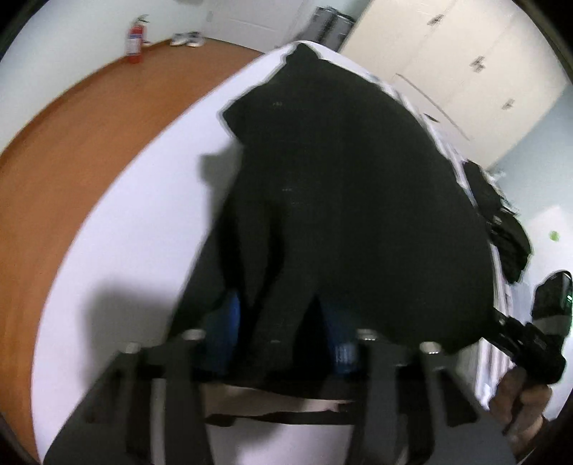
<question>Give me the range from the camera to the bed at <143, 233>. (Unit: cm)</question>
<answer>Maybe 12.6 centimetres.</answer>
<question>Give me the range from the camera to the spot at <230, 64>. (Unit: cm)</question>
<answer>Maybe 124.8 centimetres.</answer>
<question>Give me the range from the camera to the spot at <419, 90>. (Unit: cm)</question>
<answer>Maybe 104.7 centimetres.</answer>
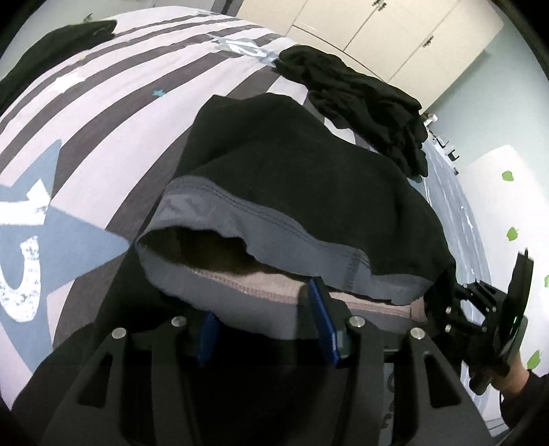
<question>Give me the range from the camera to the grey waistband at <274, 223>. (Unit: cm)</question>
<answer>Maybe 11.9 centimetres.</answer>
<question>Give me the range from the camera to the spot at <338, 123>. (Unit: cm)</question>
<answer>Maybe 30.2 centimetres.</answer>
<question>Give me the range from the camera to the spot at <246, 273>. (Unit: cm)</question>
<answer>Maybe 12.3 centimetres.</answer>
